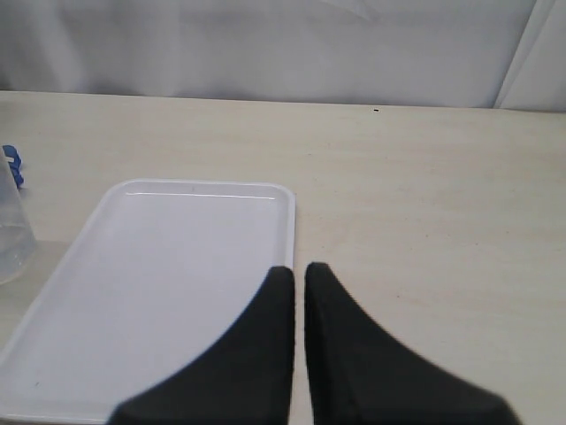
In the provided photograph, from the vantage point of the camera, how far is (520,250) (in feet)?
1.341

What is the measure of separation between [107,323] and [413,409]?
336mm

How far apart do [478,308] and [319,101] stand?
15.99 inches

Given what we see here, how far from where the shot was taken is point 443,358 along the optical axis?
1.042 ft

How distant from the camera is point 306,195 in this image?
47.4 centimetres

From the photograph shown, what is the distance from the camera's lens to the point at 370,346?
0.074 meters

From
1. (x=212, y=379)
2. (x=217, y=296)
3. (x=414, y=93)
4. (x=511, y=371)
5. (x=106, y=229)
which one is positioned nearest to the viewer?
(x=212, y=379)

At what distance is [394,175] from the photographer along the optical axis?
19.94 inches

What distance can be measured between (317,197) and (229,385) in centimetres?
41.3

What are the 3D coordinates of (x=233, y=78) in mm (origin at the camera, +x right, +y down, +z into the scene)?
(-72, -176, 659)

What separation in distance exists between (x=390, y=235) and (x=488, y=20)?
1.144 ft

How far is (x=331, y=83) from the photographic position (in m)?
0.650

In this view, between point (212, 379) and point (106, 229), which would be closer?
point (212, 379)

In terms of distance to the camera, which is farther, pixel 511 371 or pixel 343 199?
pixel 343 199

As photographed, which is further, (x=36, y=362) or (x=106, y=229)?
(x=106, y=229)

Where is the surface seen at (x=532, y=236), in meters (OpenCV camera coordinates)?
(0.242, 0.040, 0.424)

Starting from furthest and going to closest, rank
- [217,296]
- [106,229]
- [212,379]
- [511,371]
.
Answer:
[106,229] → [217,296] → [511,371] → [212,379]

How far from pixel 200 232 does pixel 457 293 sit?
9.42 inches

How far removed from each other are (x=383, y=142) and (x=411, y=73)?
0.434 ft

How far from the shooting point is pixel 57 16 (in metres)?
0.625

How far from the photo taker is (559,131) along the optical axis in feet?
1.981

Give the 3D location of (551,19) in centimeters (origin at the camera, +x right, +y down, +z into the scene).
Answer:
(34.4, -22.4, 56.1)

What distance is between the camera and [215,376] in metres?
0.064
